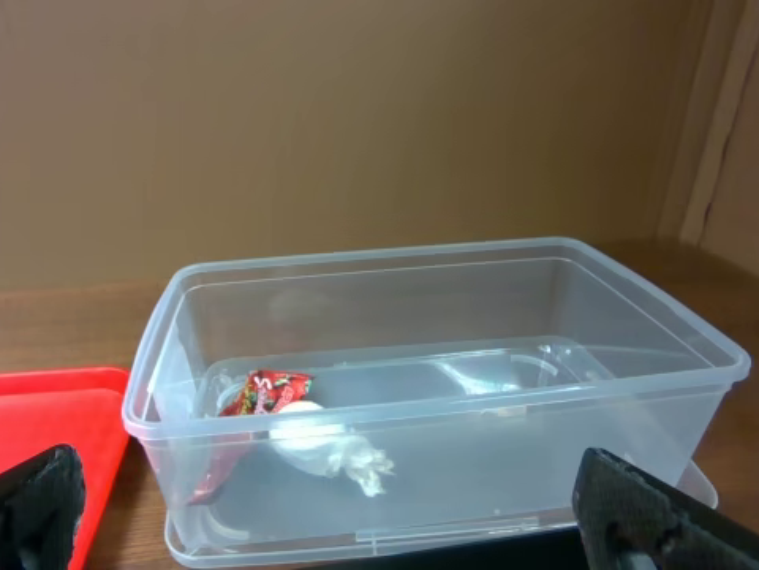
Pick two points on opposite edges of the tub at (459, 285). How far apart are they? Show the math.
True size ≈ 29.4 cm
Opposite edges: (124, 421), (744, 377)
Size in the image = √((744 - 124)² + (421 - 377)²) = 622 px
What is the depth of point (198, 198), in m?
0.578
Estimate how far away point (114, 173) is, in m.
0.555
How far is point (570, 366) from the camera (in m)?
0.406
